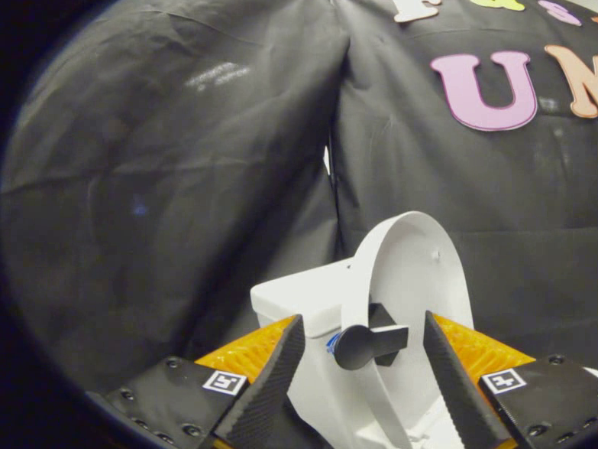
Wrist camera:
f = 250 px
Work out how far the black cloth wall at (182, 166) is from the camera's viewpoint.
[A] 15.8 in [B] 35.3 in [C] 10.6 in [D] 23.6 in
A
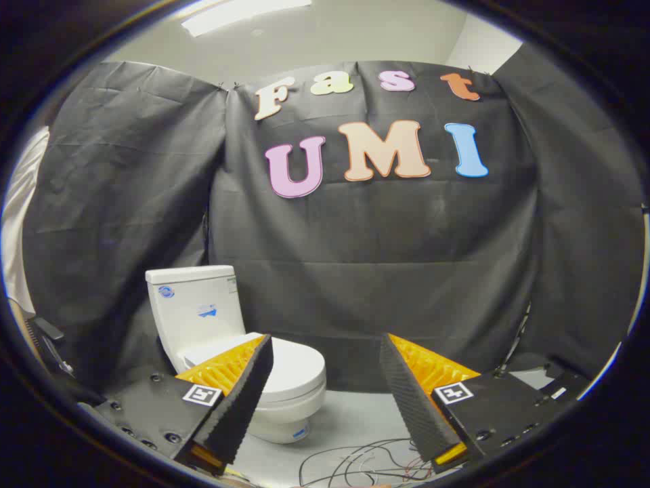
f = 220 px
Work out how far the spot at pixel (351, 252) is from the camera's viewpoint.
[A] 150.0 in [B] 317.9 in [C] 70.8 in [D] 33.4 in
D
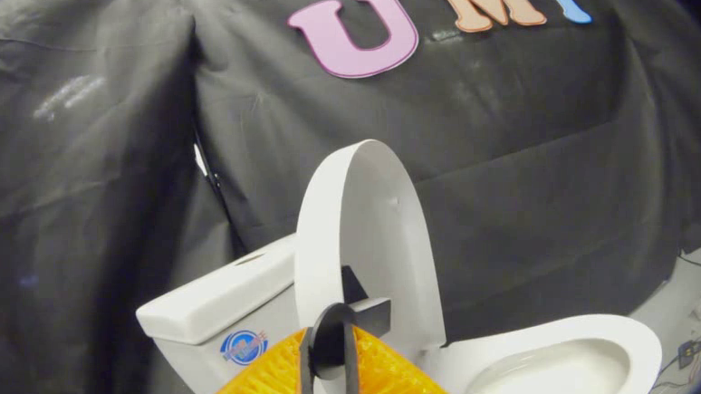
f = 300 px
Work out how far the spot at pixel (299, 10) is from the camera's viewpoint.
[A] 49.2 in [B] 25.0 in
B
